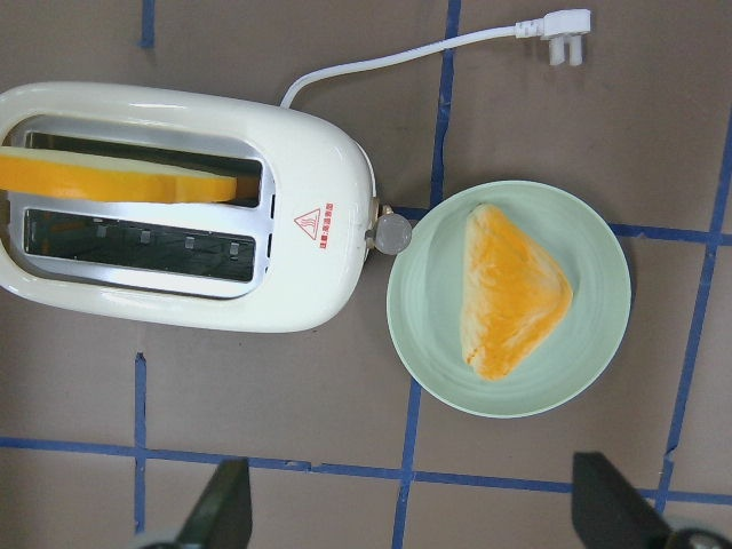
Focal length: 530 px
From the image, the width of the knob is estimated at two centimetres.
Looking through the camera, the knob is about thirty-one centimetres away.
